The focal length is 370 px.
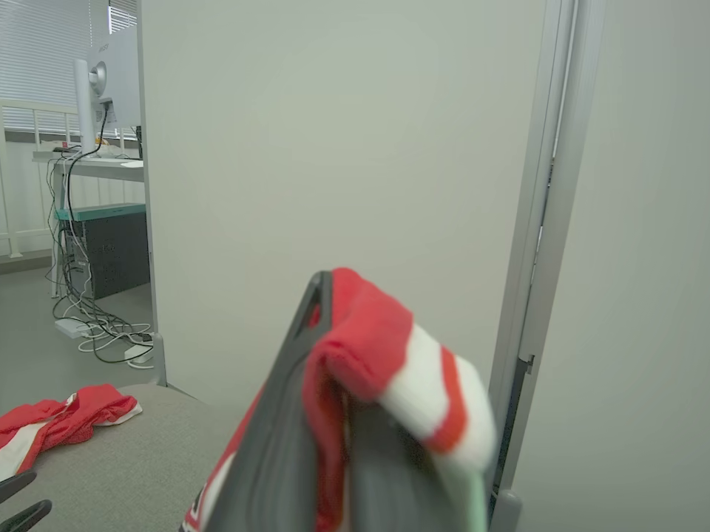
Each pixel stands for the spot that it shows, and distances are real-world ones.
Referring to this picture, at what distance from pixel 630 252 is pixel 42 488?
0.819m

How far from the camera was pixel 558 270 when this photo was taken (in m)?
0.551

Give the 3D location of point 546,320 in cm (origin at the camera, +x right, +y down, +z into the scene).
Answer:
(29.5, 8.4, 57.2)

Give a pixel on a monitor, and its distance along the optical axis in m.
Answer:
(111, 73), 1.293 m

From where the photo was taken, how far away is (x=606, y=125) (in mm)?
491

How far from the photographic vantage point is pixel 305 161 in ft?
2.444

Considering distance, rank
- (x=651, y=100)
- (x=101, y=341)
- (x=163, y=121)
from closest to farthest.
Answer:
(x=651, y=100), (x=163, y=121), (x=101, y=341)

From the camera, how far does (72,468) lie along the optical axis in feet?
1.467

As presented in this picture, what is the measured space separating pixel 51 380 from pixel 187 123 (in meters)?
1.061

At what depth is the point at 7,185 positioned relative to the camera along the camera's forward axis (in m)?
2.127

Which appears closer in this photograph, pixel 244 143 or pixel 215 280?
pixel 244 143

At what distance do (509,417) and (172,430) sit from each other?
0.560m

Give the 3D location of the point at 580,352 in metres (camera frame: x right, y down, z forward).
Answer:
(0.338, 0.129, 0.555)

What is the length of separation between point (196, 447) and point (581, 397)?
0.585 metres

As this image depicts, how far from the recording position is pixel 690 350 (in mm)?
485

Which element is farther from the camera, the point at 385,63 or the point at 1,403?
the point at 1,403

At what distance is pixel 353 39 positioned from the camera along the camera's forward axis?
2.126ft

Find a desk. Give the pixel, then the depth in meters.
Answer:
[89, 165], 1.200 meters

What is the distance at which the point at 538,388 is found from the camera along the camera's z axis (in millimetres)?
597
